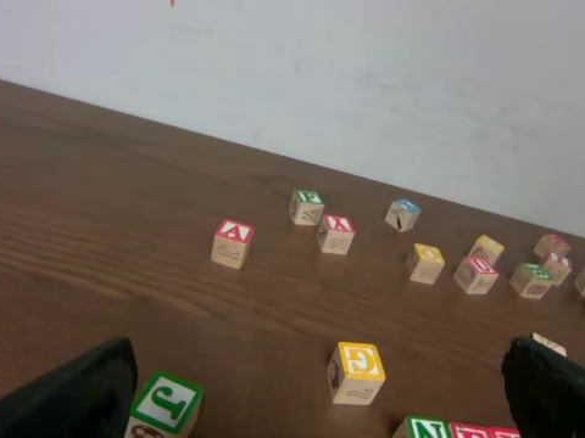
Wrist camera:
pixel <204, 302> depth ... 33.0 centimetres
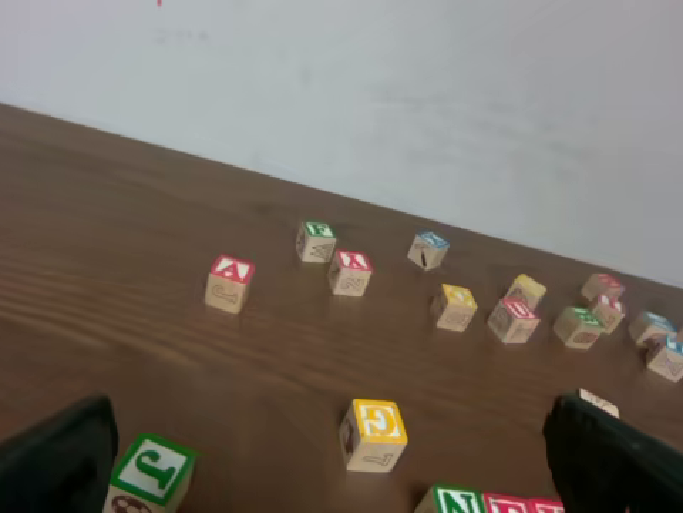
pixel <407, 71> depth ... 55.4 centimetres
